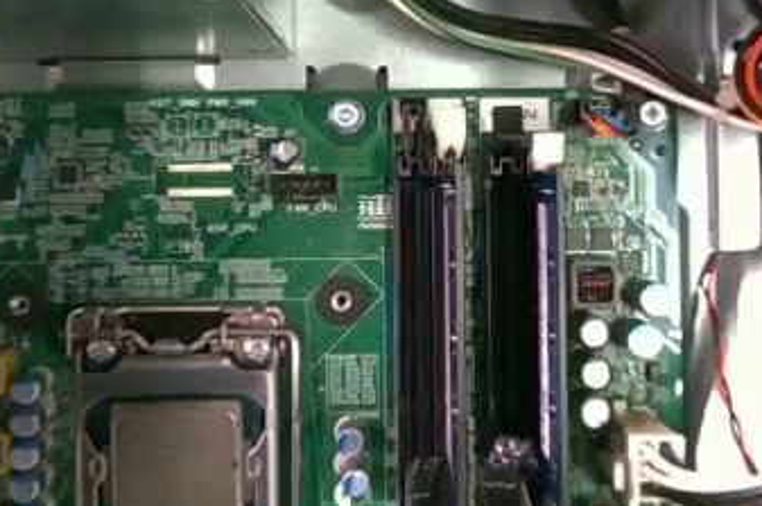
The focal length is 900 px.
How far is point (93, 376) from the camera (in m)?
0.203
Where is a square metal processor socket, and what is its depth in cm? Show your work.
Position in the image: (177, 452)
Opposite edges: (111, 474), (243, 474)
Size in the image = 243 − 111 = 132 px
True size ≈ 3.0 cm
Depth = focal length × true size / size in the image = 900 × 3.0 / 132 = 20.5 cm
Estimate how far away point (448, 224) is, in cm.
20.8
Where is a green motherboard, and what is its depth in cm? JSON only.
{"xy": [37, 358], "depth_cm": 20.7}
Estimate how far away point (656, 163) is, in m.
0.214
